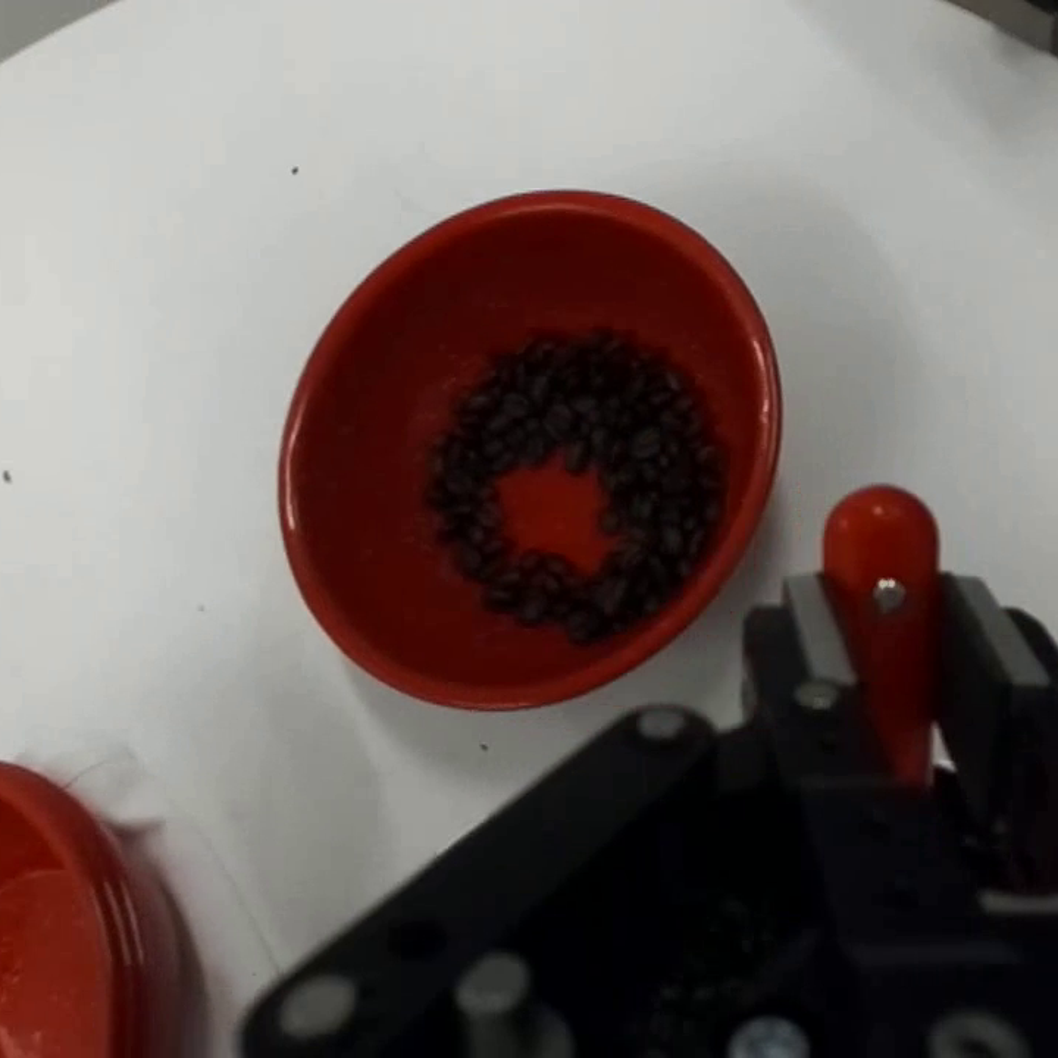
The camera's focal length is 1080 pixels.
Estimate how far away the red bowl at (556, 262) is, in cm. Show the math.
Real size ≈ 15.7 cm
Edges: (364, 668), (692, 231)
Size in pixels = √((692 - 364)² + (668 - 231)²) = 546 px
Distance from the camera = focal length × real size / size in pixels = 1080 × 15.7 / 546 = 31.1 cm
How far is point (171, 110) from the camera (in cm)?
47.9
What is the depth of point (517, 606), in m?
0.354
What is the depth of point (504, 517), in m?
0.368
